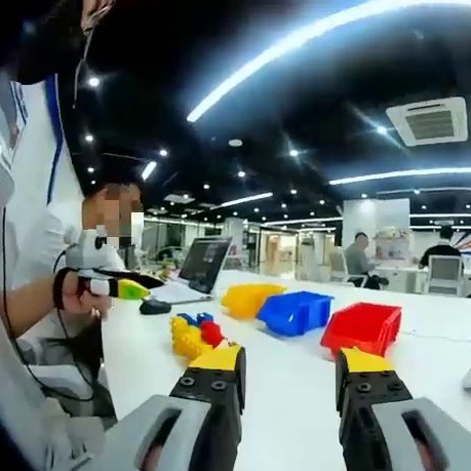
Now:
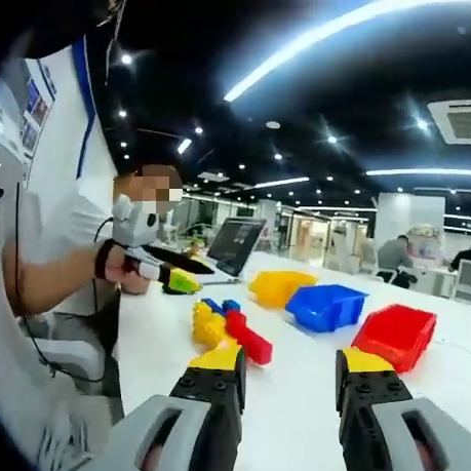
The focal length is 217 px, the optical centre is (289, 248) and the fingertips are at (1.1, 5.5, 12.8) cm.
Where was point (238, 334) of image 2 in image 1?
[213, 341]
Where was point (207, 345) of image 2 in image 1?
[188, 356]
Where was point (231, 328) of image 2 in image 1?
[207, 337]
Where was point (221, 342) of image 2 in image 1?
[201, 351]
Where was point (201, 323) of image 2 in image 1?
[179, 335]
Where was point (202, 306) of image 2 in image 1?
[178, 320]
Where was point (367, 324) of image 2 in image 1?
[333, 323]
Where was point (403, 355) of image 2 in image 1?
[371, 347]
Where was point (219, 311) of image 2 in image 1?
[194, 323]
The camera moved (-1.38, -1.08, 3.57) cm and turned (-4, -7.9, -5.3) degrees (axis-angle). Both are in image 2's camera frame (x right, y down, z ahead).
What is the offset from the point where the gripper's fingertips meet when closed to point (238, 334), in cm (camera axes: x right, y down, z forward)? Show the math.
Match in image 1: (213, 341)
Lens distortion: too large to triangulate
Estimated depth ≈ 29.2 cm
Right of the camera ≈ -7.4 cm
Down from the camera ≈ 12.5 cm
From the fingertips = (right, down, depth) − fingertips = (-7.4, 12.5, 29.2) − (1.1, 5.5, 12.8) = (-8.5, 7.0, 16.4) cm
Would closing now pinch that exact spot? no
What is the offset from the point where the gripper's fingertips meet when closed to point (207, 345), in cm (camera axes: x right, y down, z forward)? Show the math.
Match in image 1: (188, 356)
Lens distortion: too large to triangulate
Estimated depth ≈ 31.1 cm
Right of the camera ≈ -13.3 cm
Down from the camera ≈ 15.8 cm
From the fingertips = (right, down, depth) − fingertips = (-13.3, 15.8, 31.1) − (1.1, 5.5, 12.8) = (-14.4, 10.3, 18.3) cm
Would closing now pinch that exact spot? no
